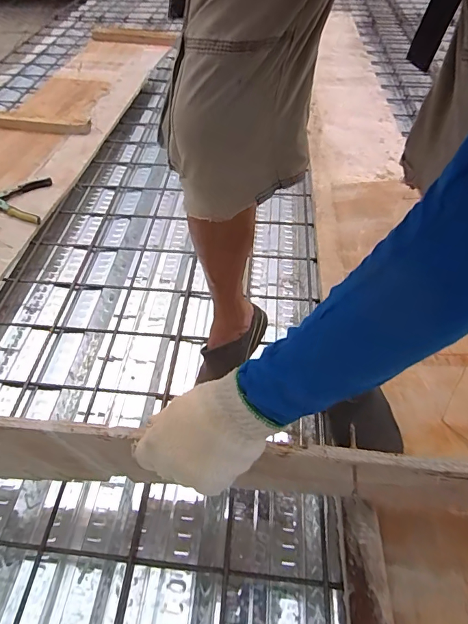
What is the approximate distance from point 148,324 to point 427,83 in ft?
6.049

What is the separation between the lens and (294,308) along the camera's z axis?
3.490ft

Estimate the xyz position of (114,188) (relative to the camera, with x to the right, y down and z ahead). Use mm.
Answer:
(-379, -389, 1298)

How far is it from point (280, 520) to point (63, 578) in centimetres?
37.8

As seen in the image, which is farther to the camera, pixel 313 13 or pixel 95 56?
pixel 95 56

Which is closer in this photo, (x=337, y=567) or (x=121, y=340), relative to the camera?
(x=337, y=567)

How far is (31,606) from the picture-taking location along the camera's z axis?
62.9cm

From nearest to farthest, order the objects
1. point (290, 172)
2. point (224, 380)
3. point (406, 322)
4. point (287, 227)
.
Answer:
point (406, 322)
point (224, 380)
point (290, 172)
point (287, 227)

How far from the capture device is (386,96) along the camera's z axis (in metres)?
1.752

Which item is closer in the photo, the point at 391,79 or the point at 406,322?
the point at 406,322

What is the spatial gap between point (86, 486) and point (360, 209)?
99.1 cm

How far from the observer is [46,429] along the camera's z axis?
41.8 centimetres

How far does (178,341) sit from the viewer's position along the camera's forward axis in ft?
3.011

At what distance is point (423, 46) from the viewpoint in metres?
0.392

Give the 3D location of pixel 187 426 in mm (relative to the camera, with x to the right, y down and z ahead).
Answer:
(-44, 106, 376)

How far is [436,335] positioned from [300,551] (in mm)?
602

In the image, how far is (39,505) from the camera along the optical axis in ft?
2.413

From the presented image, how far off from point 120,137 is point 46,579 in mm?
1496

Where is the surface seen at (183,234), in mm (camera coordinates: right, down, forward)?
(-155, -230, 1236)

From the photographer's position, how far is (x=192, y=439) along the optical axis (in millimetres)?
370

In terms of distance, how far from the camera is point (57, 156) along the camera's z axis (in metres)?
1.352

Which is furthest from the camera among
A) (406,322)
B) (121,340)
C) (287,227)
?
(287,227)

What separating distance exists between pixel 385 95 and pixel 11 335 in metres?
1.681
